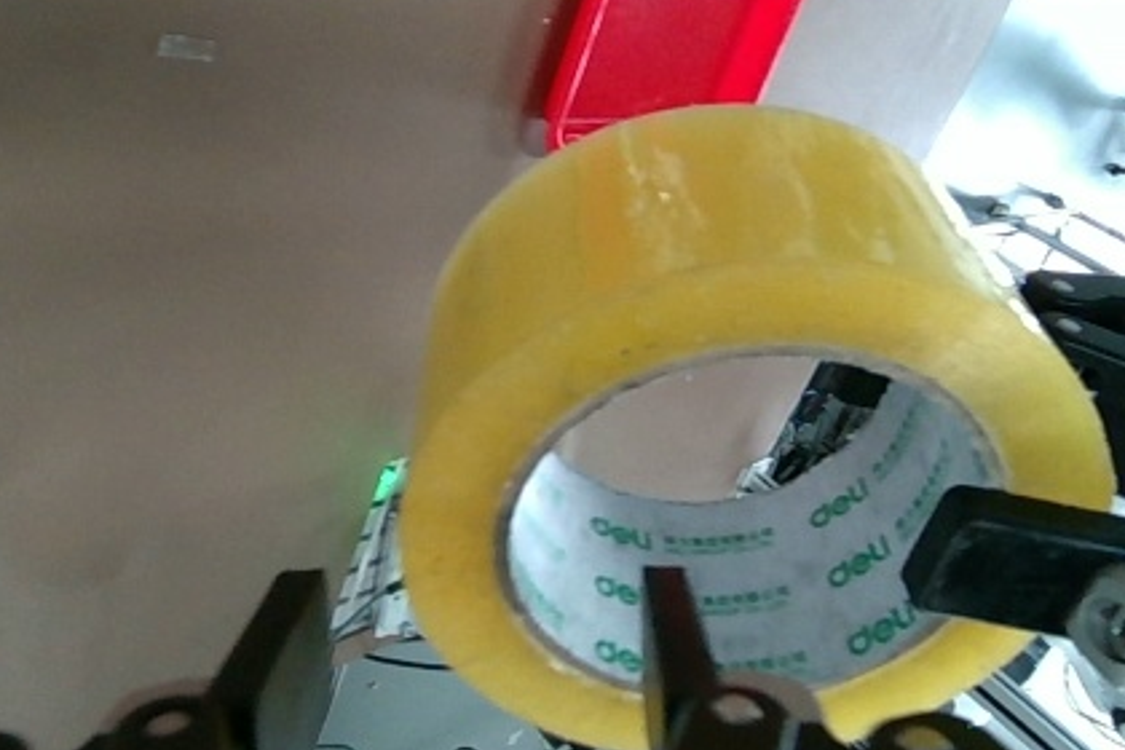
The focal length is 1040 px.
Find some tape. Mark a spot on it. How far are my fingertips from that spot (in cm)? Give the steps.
Where the fingertips would meet: at (487, 621), depth ≈ 16.4 cm
Tape: at (695, 242), depth ≈ 19.7 cm
Forward = object depth - fingertip depth = 19.7 - 16.4 = 3.3 cm
Right of the fingertips ≈ 3.7 cm
Down from the fingertips ≈ -6.0 cm
Total distance = sqrt(forward^2 + right^2 + down^2) = sqrt(3.3^2 + 3.7^2 + (-6.0)^2) = 7.8 cm
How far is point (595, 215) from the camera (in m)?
0.214
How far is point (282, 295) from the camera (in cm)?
72.0
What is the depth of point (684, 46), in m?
0.874
